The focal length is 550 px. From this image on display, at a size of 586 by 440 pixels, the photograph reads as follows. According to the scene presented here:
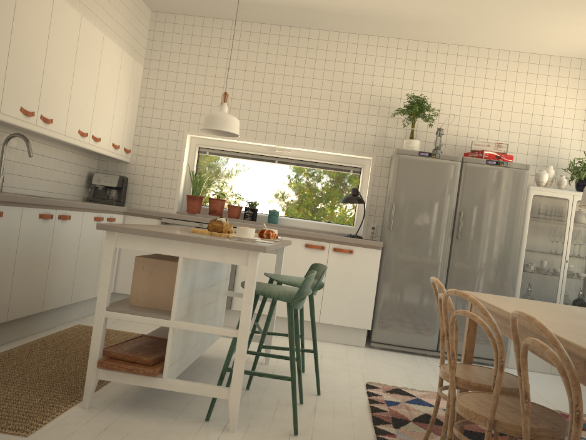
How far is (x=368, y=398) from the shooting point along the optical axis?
3.33 m

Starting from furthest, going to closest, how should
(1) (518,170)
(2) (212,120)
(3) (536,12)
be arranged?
1. (1) (518,170)
2. (3) (536,12)
3. (2) (212,120)

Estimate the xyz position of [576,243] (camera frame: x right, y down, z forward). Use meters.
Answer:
(2.44, 0.20, 4.74)

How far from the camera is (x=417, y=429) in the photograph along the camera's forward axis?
2.88 metres

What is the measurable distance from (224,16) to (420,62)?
1.96m

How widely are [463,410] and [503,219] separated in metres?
3.09

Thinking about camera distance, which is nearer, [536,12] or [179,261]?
[179,261]

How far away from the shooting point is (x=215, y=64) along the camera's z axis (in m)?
5.48

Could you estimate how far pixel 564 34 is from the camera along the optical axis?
15.4 ft

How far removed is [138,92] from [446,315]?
430cm

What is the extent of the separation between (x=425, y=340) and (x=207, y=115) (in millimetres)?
2816

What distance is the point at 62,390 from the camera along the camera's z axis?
2772 mm

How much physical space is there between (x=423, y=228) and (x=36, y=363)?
3.13 metres

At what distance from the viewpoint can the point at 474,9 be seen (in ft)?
14.6

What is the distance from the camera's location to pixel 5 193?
127 inches

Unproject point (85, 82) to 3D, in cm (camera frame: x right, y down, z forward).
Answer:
(-163, -108, 440)

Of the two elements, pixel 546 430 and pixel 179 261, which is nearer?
pixel 546 430

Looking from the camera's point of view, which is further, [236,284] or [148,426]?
[236,284]

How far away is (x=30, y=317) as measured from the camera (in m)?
3.72

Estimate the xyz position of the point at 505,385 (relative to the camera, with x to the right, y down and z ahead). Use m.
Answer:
(0.91, 0.71, 2.36)

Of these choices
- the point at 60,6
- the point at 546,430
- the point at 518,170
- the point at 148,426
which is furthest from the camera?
the point at 518,170

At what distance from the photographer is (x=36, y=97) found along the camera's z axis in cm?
375

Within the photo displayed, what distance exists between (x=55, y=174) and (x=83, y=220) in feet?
2.78
